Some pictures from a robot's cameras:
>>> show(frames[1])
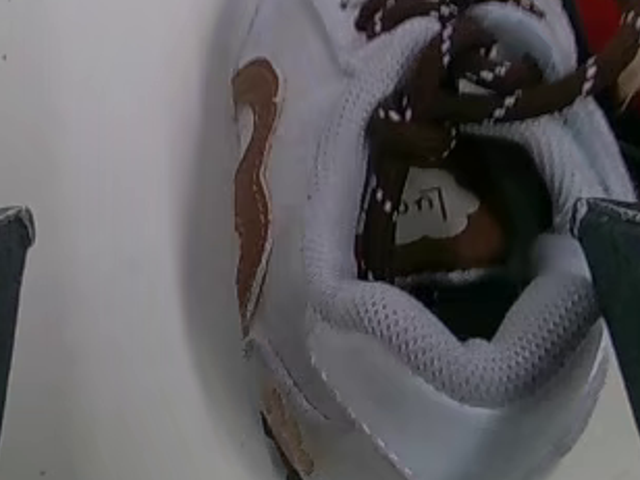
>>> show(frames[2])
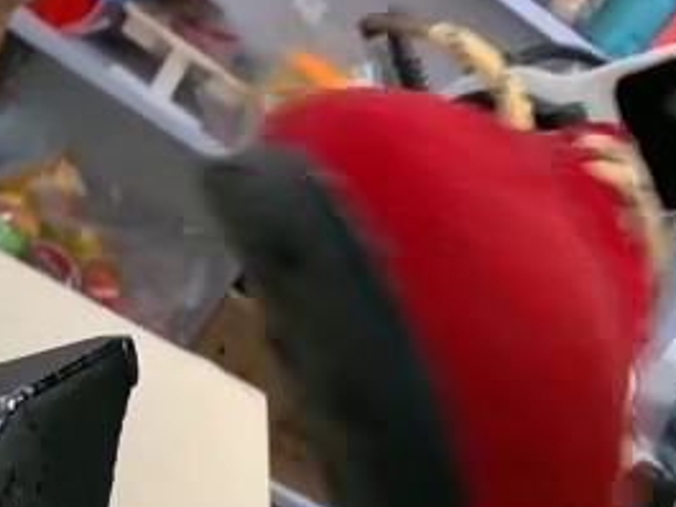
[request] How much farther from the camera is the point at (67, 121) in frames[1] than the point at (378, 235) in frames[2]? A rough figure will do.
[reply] 3 inches.
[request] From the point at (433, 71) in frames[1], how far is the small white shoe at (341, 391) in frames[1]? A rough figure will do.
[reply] Roughly 2 inches.
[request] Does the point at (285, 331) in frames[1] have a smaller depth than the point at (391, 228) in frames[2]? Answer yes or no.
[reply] No.
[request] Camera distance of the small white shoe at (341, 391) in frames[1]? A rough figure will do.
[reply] Roughly 5 inches.
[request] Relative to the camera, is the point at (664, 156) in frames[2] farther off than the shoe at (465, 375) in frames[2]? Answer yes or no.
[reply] Yes.
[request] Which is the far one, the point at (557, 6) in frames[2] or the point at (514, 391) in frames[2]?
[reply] The point at (557, 6) in frames[2].
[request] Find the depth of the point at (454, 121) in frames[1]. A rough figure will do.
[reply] Roughly 5 inches.
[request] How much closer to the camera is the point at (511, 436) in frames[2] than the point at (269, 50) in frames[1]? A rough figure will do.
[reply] 2 inches.
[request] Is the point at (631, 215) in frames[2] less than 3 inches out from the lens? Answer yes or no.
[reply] No.
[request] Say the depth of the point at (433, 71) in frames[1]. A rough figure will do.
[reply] Roughly 5 inches.
